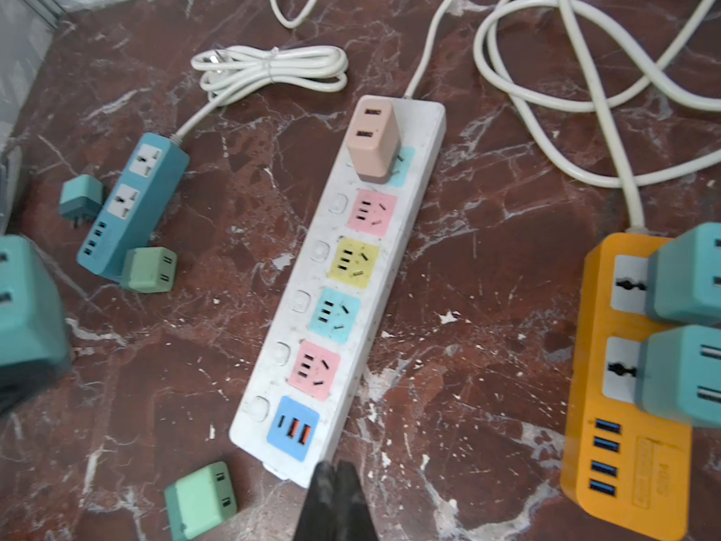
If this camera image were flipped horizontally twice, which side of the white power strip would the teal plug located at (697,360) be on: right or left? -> right
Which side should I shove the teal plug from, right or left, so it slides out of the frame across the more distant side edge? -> right
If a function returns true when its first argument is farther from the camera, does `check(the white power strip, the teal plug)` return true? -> yes
